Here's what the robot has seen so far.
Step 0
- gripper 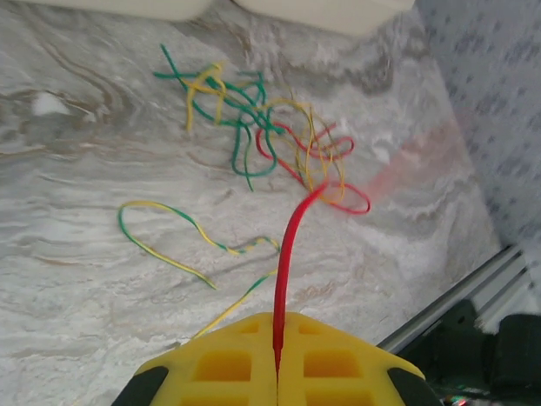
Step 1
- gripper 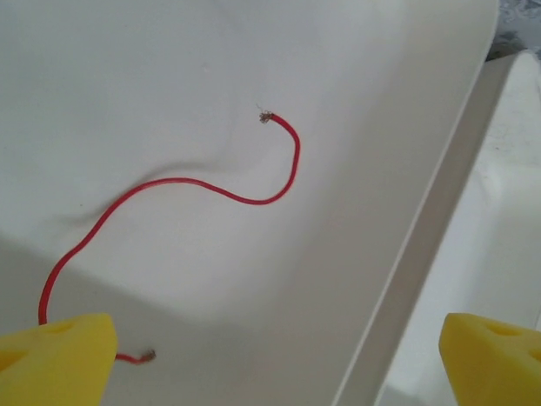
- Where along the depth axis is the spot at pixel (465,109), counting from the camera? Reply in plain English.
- The spot at pixel (465,109) is at a depth of 269mm.
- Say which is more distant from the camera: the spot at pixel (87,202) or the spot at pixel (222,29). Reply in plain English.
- Of the spot at pixel (87,202) and the spot at pixel (222,29), the one farther from the camera is the spot at pixel (222,29).
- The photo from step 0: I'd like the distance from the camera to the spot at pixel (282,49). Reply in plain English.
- From the lens, the spot at pixel (282,49) is about 384mm away.
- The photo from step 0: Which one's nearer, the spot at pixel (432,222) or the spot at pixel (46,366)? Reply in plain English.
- Of the spot at pixel (432,222) and the spot at pixel (46,366), the shallower in depth is the spot at pixel (46,366).
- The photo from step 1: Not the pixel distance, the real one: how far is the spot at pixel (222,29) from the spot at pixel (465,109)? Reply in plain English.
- A string stretched from the spot at pixel (222,29) to the spot at pixel (465,109) would measure 199mm.
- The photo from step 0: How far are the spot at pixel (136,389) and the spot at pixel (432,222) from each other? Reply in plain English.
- The spot at pixel (136,389) and the spot at pixel (432,222) sit about 483mm from each other.
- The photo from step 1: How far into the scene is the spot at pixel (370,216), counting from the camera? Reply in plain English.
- The spot at pixel (370,216) appears at a camera distance of 213mm.
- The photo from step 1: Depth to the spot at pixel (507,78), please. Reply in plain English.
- Looking through the camera, the spot at pixel (507,78) is about 261mm away.
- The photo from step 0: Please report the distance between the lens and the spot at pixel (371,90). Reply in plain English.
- The spot at pixel (371,90) sits 461mm from the camera.
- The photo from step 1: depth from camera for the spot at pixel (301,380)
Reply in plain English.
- The camera sees the spot at pixel (301,380) at a depth of 181mm.
